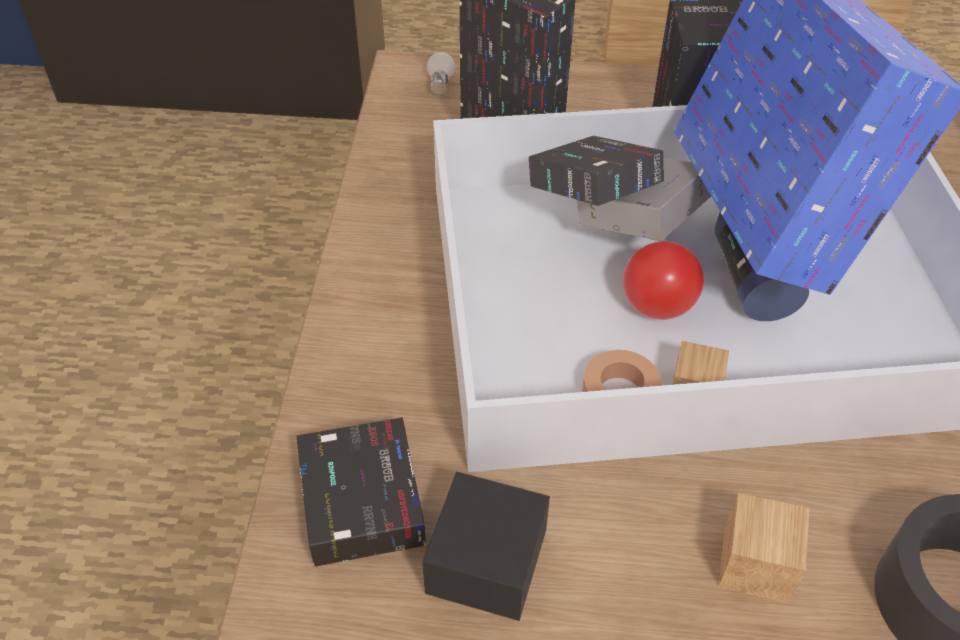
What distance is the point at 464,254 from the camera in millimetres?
836

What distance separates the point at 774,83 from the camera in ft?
2.297

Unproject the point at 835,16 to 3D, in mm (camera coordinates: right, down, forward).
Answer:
(231, -197, 648)

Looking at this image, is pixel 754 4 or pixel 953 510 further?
pixel 754 4

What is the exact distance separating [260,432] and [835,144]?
56.50 inches

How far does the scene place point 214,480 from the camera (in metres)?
1.796

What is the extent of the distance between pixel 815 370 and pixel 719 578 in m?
0.196

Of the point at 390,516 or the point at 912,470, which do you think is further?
the point at 912,470

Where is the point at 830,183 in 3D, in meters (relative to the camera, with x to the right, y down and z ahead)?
(0.220, -0.086, 0.628)

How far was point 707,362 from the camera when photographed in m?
0.717

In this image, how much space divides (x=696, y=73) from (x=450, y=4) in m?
2.128

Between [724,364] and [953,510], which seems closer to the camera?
[953,510]

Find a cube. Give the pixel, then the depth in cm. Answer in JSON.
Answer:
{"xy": [764, 548], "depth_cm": 61.2}

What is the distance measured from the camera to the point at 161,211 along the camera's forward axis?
226.3 cm

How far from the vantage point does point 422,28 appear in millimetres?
2757

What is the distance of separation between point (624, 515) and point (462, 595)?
128 mm

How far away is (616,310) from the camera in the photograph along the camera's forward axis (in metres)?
0.796

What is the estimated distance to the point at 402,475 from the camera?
2.173ft
